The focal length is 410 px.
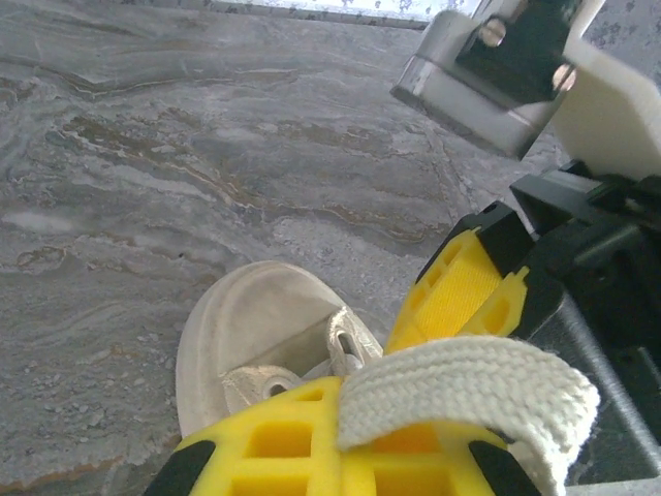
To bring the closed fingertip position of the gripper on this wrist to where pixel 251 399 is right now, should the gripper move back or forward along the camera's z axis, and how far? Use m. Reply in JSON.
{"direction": "forward", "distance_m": 0.072}

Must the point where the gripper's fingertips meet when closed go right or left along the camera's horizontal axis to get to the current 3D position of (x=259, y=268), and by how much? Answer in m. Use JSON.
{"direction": "left", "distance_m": 0.039}

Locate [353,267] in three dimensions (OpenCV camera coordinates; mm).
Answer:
(13, 13, 288)

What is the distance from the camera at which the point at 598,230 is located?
3.85 inches

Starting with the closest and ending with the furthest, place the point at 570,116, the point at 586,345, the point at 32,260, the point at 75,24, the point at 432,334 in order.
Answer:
1. the point at 586,345
2. the point at 570,116
3. the point at 432,334
4. the point at 32,260
5. the point at 75,24

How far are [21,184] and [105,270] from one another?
0.255 ft

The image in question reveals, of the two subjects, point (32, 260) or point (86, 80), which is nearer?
point (32, 260)

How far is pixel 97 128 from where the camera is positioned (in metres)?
0.283

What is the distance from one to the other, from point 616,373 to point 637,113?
6.5 centimetres

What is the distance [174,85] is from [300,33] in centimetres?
20.6

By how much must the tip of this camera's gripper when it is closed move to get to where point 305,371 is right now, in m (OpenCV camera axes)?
(-0.014, 0.018, 0.083)

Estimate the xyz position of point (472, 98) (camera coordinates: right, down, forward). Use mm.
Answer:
(34, -37, 99)

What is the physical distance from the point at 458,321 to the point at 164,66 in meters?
0.335

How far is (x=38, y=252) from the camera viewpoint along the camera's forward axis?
217mm

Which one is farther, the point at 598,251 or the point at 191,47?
the point at 191,47

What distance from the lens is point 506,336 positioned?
99mm

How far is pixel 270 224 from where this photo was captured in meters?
0.285

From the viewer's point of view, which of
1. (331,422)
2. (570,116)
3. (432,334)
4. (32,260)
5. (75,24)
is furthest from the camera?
(75,24)

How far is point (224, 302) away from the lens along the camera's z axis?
18.5 centimetres

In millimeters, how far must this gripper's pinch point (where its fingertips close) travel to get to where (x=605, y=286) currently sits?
68

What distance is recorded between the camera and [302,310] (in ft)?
0.627

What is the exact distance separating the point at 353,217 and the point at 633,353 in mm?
235

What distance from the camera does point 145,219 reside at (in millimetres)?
253

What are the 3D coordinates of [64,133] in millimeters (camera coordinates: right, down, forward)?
(-183, -77, 270)

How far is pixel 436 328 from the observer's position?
0.156m

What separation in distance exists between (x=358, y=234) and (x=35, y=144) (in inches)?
8.83

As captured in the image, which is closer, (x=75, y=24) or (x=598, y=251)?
(x=598, y=251)
